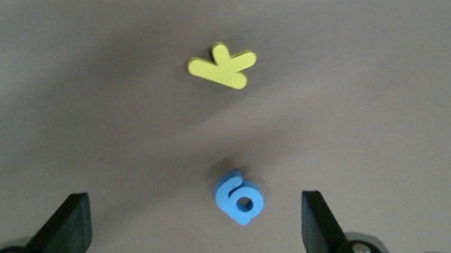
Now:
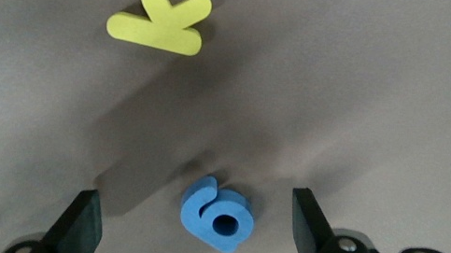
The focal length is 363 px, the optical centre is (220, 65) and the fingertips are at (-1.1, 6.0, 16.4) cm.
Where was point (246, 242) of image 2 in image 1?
[257, 217]
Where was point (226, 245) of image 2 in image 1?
[243, 218]
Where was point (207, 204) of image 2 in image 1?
[234, 189]
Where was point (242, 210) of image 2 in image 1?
[257, 194]
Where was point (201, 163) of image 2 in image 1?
[232, 161]
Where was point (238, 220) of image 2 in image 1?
[253, 201]
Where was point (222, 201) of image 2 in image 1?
[244, 187]
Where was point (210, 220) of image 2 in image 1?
[235, 200]
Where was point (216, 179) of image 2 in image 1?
[240, 172]
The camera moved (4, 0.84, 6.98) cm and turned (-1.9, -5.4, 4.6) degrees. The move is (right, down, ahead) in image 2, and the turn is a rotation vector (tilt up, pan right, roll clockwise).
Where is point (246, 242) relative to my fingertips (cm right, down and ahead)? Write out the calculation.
In image 1: (257, 217)
Lens distortion: small
Without the rotation = (257, 217) rotated by (1.9, 5.4, -4.6) degrees = (303, 200)
Disparity in x = 303 - 246 = 57 px
Pixels from centre = 303 - 220 = 83 px
Depth = (focal length × move right - pixels from centre × move ahead) / disparity = (363 × 4 - 83 × 6.98) / 57 = (1452 - 579.34) / 57 = 872.66 / 57 = 15.3 cm
Right of the camera = (x - centre x) × depth / focal length = (246 - 220) × 15.3 / 363 = 1.1 cm
Down from the camera = (y - centre y) × depth / focal length = (242 - 65) × 15.3 / 363 = 7.5 cm
From the fingertips = (right, down, depth) - fingertips = (1.1, 7.5, 15.3) - (-1.1, 6.0, 16.4) = (2.2, 1.5, -1.1) cm
Between the fingers? maybe
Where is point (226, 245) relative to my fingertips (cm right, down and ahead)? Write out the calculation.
In image 1: (243, 218)
Lens distortion: small
Without the rotation = (243, 218) rotated by (1.9, 5.4, -4.6) degrees = (289, 202)
Disparity in x = 289 - 226 = 63 px
Pixels from centre = 289 - 220 = 69 px
Depth = (focal length × move right - pixels from centre × move ahead) / disparity = (363 × 4 - 69 × 6.98) / 63 = (1452 - 481.62) / 63 = 970.38 / 63 = 15.4 cm
Right of the camera = (x - centre x) × depth / focal length = (226 - 220) × 15.4 / 363 = 0.3 cm
Down from the camera = (y - centre y) × depth / focal length = (245 - 65) × 15.4 / 363 = 7.6 cm
From the fingertips = (right, down, depth) - fingertips = (0.3, 7.6, 15.4) - (-1.1, 6.0, 16.4) = (1.4, 1.6, -1.0) cm
Between the fingers? maybe
